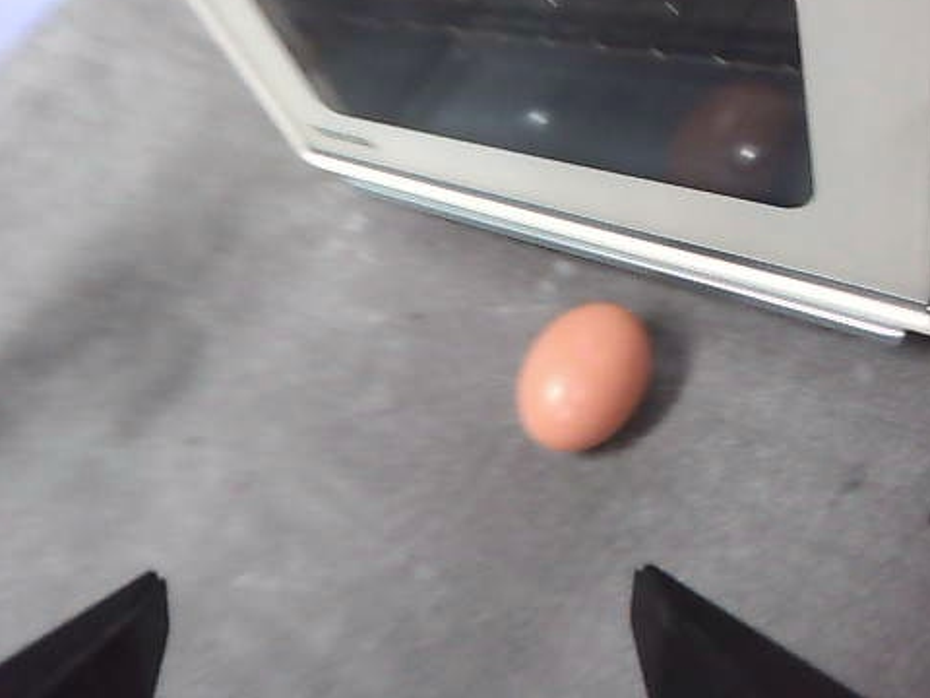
Based on this wrist cam shot, is the egg seen at column 584, row 375 left of where the TCP is now? (Y/N) N
Looking at this photo, what's the depth of the egg seen at column 584, row 375, in centimetres? Tell me briefly. From the lens, the egg seen at column 584, row 375 is about 31.1 centimeters away.
